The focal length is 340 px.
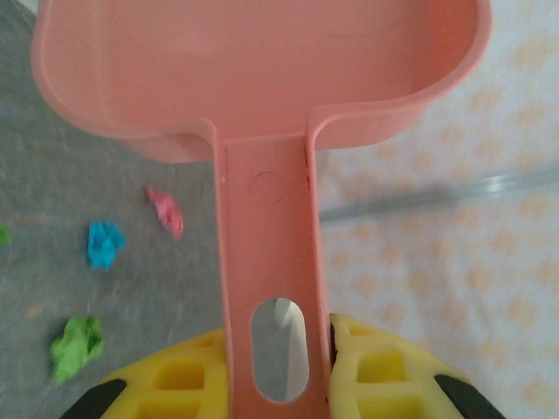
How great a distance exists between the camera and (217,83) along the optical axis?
0.400ft

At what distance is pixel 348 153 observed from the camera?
71.6 cm

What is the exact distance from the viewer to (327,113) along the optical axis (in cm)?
8.4

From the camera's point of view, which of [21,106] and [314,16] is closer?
[314,16]

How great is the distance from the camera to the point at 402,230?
84.0 cm

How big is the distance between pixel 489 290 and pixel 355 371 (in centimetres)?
75.9

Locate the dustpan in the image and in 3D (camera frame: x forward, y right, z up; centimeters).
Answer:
(263, 71), at (12.2, -0.4, 4.9)

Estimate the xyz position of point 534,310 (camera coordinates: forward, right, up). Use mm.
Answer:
(635, 483, -187)

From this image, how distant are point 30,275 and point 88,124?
372 mm

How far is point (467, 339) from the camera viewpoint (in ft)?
2.206

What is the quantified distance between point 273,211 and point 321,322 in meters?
0.028

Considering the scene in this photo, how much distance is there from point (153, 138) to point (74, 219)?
400 mm

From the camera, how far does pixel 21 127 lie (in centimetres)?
39.1

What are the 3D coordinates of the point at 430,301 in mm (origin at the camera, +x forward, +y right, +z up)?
(739, 335, -197)

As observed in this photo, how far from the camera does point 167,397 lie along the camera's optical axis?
6.1 cm

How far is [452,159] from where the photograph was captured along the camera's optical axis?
70.7 cm

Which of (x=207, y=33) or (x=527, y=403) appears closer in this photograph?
(x=207, y=33)

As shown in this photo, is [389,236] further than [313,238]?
Yes
